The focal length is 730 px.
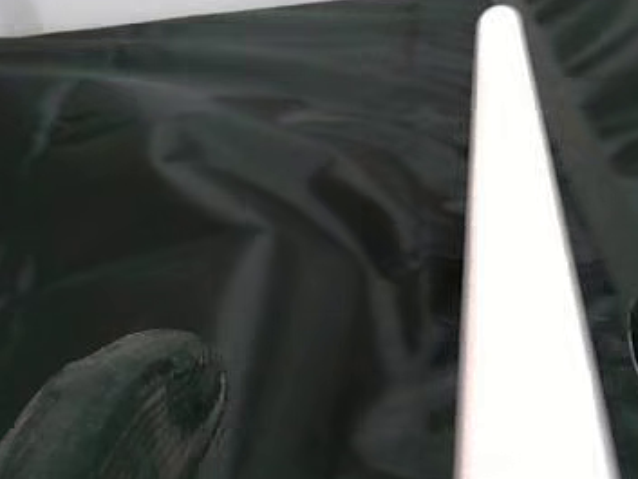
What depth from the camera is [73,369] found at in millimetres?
82

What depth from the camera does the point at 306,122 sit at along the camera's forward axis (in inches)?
13.77

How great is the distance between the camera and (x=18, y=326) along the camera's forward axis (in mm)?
260

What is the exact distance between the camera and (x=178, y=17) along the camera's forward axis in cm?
51.1

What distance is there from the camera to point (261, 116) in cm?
36.0

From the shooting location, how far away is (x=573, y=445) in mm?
125

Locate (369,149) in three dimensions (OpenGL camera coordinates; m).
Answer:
(0.022, 0.039, -0.317)

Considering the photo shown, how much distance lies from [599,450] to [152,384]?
8.5cm

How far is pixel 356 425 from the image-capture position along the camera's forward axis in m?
0.197

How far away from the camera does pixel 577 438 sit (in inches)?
5.00

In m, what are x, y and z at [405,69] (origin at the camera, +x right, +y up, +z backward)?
(0.049, 0.094, -0.411)

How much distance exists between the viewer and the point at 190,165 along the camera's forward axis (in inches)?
12.99

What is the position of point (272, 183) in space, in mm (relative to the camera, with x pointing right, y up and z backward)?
(-19, 23, -306)
